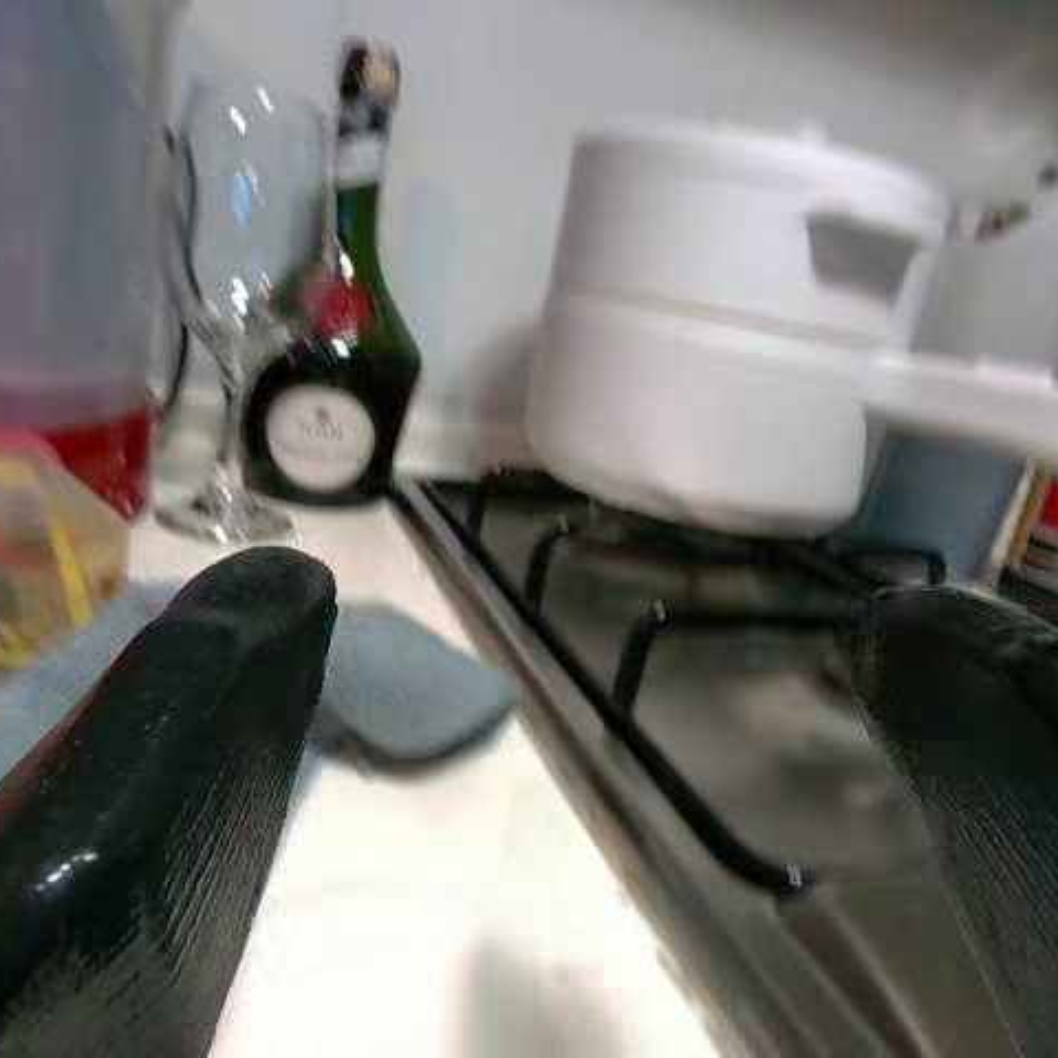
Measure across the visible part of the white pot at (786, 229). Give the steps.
Physical size ≈ 18.0 cm
Endpoints: (566, 194), (934, 253)
Size in pixels = √((934 − 566)² + (253 − 194)²) = 373 px
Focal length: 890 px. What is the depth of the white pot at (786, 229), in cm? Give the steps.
Distance from the camera = focal length × physical size ÷ size in pixels = 890 × 18.0 ÷ 373 = 42.9 cm
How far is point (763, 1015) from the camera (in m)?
0.186
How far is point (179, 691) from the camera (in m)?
0.066
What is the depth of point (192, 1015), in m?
0.068
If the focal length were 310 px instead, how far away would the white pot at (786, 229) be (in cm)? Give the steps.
Distance from the camera = focal length × physical size ÷ size in pixels = 310 × 18.0 ÷ 373 = 15.0 cm
